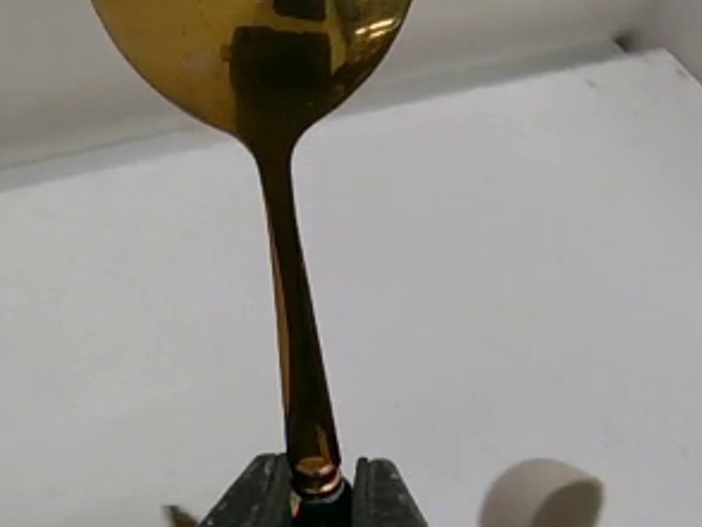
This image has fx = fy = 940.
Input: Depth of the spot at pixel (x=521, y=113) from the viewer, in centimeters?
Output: Roughly 73.4 cm from the viewpoint.
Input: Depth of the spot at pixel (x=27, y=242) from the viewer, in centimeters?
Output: Roughly 54.3 cm from the viewpoint.
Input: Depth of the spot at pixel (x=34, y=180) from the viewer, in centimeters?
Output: Roughly 57.6 cm from the viewpoint.
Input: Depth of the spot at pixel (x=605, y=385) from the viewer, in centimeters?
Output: Roughly 57.4 cm from the viewpoint.
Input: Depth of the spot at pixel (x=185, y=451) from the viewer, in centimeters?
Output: Roughly 47.8 cm from the viewpoint.
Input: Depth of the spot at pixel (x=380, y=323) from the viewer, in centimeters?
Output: Roughly 56.6 cm from the viewpoint.
